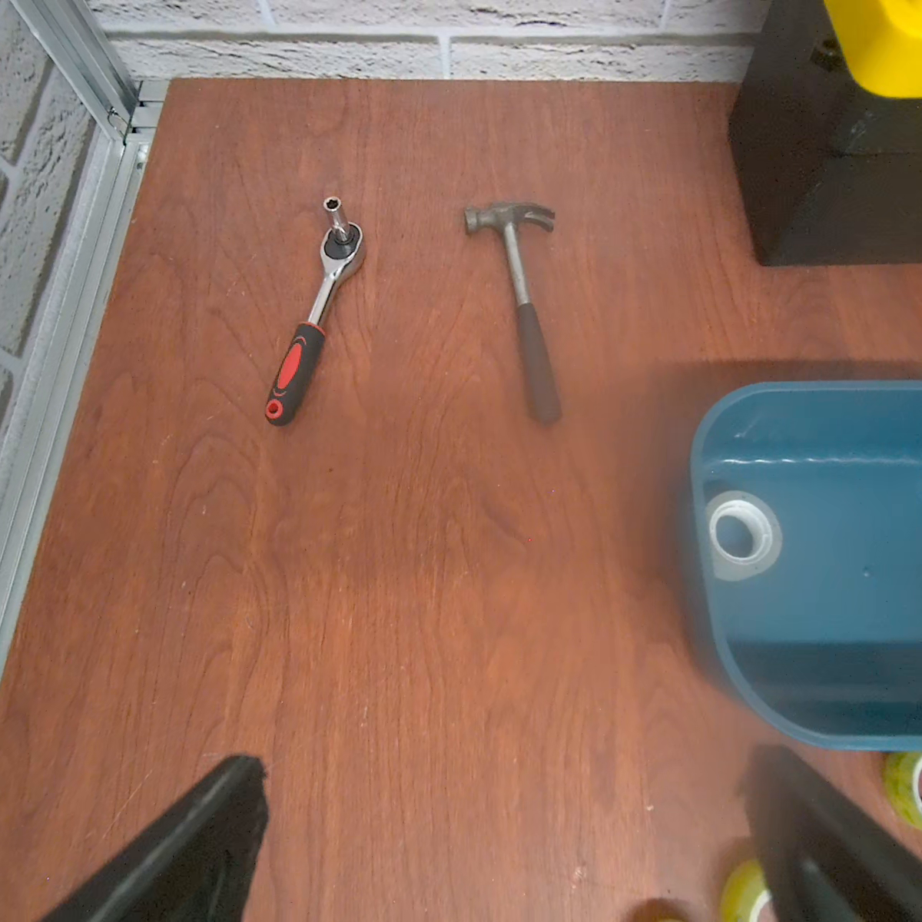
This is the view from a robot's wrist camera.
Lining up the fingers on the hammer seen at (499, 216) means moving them 0.4 in left and 2.9 in up.
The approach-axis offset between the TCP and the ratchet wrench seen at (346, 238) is 13.4 in.
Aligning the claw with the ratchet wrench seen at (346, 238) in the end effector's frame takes 4.7 in left and 2.4 in up.
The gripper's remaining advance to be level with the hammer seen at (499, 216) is 14.1 in.
